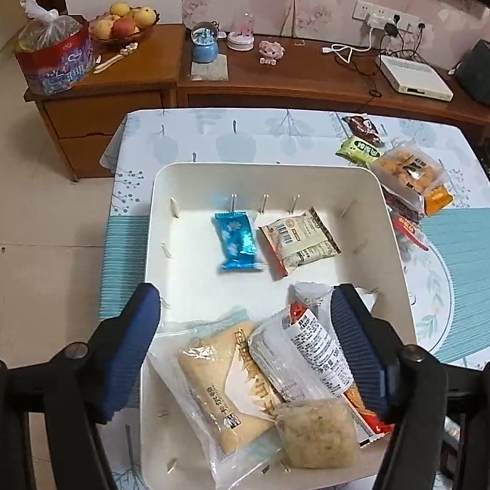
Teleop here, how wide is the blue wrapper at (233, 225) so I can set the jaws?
Looks like 1.5 inches.
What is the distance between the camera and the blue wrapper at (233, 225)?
About 14.4 inches.
